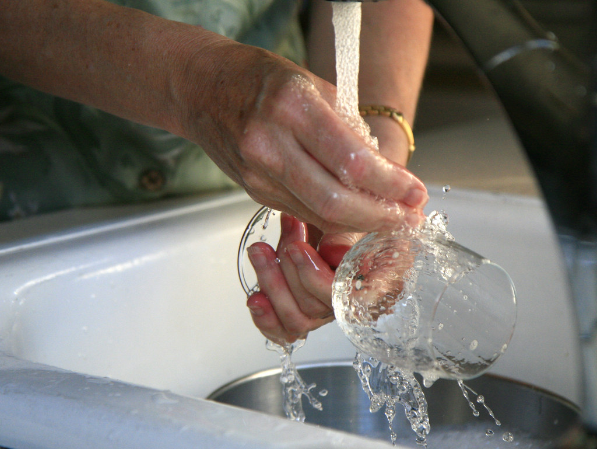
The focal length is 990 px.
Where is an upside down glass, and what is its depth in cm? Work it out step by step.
Pixel: (424, 303)
Endpoints: (336, 271), (512, 333)
Apparent span = √((512 - 336)² + (333 - 271)²) = 187 px
Real span ≈ 8.5 cm
Depth = focal length × real span / apparent span = 990 × 8.5 / 187 = 45.0 cm
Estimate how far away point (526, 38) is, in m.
0.34
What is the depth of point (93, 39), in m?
0.53
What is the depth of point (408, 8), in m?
0.65
